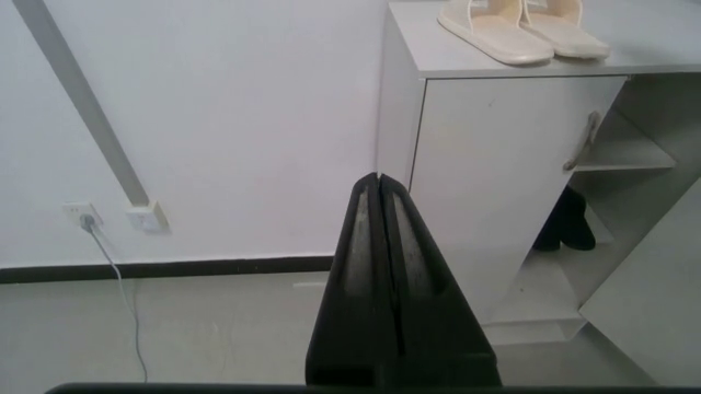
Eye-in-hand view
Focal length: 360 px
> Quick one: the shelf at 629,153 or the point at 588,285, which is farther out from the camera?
The point at 588,285.
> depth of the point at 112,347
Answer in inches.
32 inches.
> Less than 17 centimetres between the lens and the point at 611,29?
No.
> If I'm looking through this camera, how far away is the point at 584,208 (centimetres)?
68 centimetres.
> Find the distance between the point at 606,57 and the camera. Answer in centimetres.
35 centimetres.
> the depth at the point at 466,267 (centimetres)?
57 centimetres.
